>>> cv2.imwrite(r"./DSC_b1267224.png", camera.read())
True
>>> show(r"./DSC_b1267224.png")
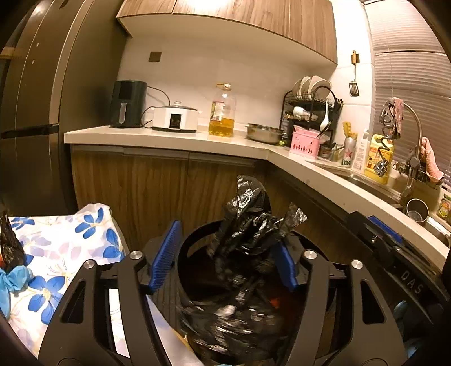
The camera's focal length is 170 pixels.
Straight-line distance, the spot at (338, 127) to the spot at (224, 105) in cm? About 77.0 cm.
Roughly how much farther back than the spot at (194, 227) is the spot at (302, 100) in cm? About 19.3 cm.
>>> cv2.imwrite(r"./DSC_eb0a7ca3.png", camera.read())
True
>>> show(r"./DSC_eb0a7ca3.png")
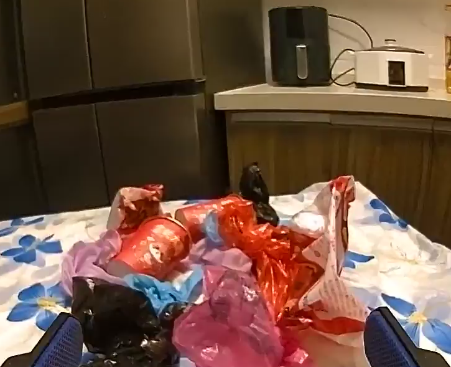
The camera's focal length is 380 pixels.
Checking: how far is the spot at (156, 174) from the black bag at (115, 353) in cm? About 90.7 cm.
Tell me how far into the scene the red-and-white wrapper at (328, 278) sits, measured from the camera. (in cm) About 24.7 cm.
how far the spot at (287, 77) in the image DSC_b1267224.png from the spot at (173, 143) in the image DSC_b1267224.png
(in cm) About 112.4 cm.
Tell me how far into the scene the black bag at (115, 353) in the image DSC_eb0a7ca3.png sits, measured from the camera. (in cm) About 24.8 cm.
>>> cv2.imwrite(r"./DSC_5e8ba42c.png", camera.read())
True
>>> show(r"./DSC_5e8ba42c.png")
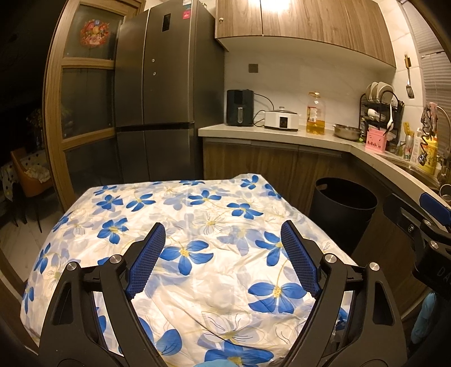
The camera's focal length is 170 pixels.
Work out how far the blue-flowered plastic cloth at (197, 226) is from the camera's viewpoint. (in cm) About 39.5 cm.
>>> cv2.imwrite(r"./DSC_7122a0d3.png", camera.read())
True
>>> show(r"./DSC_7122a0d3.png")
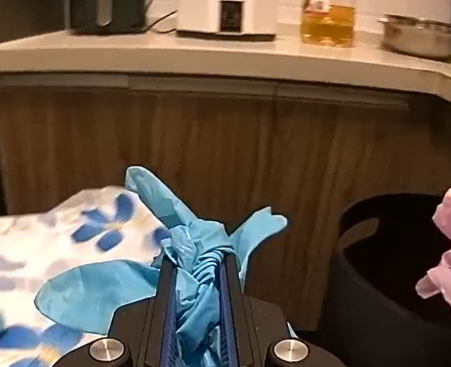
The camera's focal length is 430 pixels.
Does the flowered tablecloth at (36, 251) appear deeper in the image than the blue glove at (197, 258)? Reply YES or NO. YES.
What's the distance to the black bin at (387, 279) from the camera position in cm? About 42.8 cm.
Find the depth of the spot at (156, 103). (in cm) About 83.5 cm.
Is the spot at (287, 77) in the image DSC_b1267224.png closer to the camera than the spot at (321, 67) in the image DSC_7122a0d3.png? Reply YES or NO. NO.
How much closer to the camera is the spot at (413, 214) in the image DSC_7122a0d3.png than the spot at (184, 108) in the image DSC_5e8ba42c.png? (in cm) 51.0 cm.
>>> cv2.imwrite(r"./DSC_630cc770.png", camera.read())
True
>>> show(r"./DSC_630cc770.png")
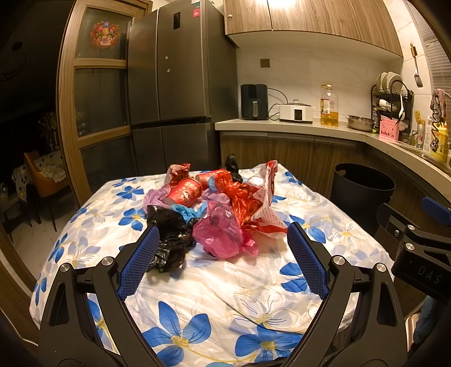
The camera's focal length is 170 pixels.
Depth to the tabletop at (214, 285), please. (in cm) About 21.7 cm.
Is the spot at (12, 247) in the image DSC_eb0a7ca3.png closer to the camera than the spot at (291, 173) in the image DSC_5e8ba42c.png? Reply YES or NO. YES.
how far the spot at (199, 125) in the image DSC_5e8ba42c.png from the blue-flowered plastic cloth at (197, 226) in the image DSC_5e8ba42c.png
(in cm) About 83.6 cm.
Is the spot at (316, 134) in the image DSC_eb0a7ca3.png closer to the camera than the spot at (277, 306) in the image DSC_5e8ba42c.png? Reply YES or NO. NO.
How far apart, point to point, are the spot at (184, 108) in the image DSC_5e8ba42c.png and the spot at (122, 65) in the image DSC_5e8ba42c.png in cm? About 70.2 cm.
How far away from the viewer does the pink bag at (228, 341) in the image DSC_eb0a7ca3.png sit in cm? About 25.1 cm.
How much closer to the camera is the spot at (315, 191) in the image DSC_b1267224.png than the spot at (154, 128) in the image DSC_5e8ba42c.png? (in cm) 57.7 cm.
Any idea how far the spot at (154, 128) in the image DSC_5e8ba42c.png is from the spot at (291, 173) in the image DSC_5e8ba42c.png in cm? About 91.9 cm.
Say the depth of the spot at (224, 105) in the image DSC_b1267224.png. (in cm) About 96.3 cm.
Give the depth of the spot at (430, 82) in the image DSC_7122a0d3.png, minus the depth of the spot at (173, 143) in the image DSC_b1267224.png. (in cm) 12.7 cm.
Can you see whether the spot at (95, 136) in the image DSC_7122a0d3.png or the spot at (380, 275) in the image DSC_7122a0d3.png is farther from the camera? The spot at (95, 136) in the image DSC_7122a0d3.png.
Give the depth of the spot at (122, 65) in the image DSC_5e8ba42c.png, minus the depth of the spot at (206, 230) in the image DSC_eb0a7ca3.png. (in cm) 50.8 cm.
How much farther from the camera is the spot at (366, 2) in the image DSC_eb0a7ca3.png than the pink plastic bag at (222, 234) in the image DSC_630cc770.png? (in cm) 109.3 cm.
